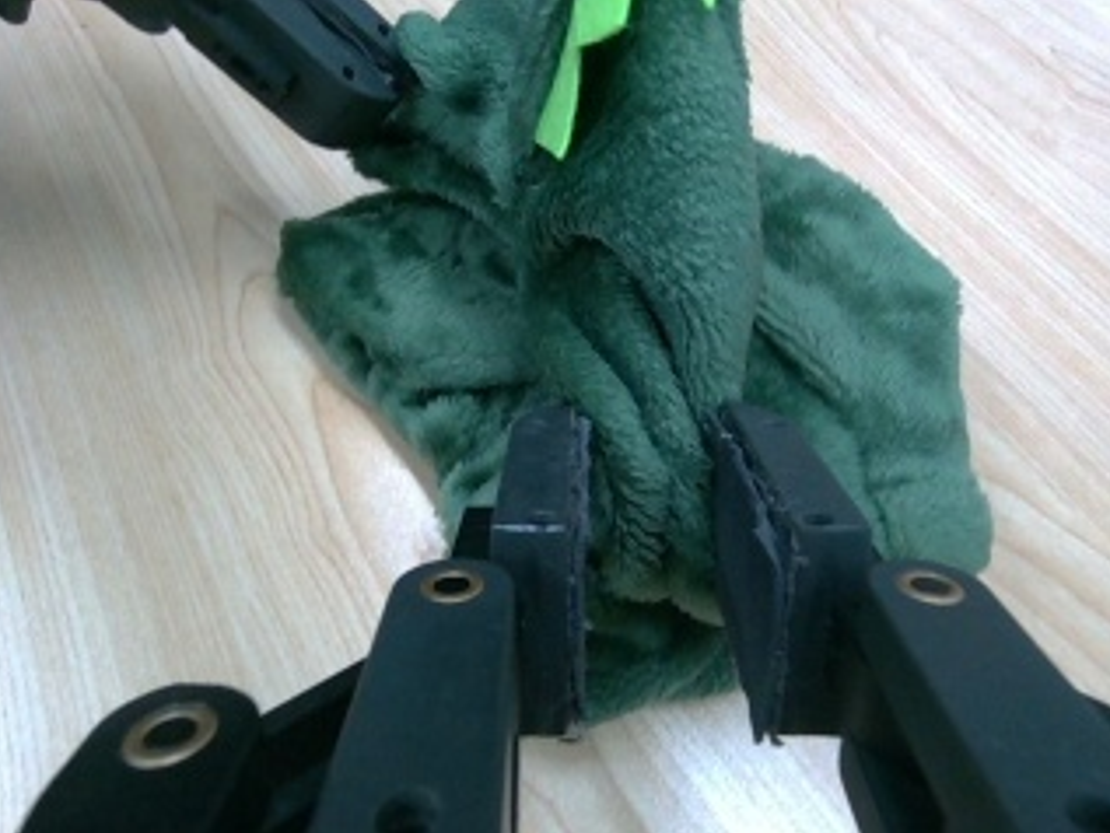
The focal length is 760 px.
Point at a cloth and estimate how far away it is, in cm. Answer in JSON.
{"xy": [653, 278], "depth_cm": 10.5}
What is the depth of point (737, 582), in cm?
8.9
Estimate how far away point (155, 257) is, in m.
0.212
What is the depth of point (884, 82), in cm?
26.2
